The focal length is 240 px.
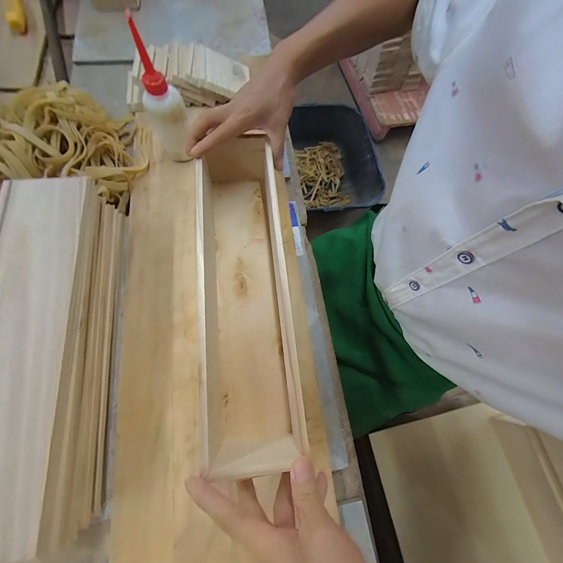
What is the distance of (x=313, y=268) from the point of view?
397 mm

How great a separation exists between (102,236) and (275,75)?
306 millimetres

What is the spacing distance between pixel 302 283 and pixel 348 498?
285 mm

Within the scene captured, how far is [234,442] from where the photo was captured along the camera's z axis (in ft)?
0.95

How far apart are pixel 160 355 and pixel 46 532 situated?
16.8 cm

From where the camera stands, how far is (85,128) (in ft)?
1.28

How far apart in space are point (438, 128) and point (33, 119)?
1.763 feet

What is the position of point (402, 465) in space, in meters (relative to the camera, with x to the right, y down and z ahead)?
(0.262, 0.400, 0.528)

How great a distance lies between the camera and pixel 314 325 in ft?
1.19

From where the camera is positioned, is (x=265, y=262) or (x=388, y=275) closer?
(x=388, y=275)

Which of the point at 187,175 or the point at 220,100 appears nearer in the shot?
the point at 187,175

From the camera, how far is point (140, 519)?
27.3cm

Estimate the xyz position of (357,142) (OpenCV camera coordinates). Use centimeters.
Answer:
(42.4, -77.8, 135.8)

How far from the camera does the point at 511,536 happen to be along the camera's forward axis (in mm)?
492

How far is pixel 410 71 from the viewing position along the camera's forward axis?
51.18 inches

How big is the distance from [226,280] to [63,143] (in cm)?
34.3

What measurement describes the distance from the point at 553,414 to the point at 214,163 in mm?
455

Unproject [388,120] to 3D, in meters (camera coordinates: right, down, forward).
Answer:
(0.590, -0.889, 1.344)

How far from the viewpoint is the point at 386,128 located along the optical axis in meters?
1.34

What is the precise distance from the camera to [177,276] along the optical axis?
0.36m

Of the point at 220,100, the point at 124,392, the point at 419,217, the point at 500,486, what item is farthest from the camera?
the point at 500,486

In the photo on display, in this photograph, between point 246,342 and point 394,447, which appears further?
point 394,447

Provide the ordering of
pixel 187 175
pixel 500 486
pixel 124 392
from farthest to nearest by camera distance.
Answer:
pixel 500 486
pixel 187 175
pixel 124 392
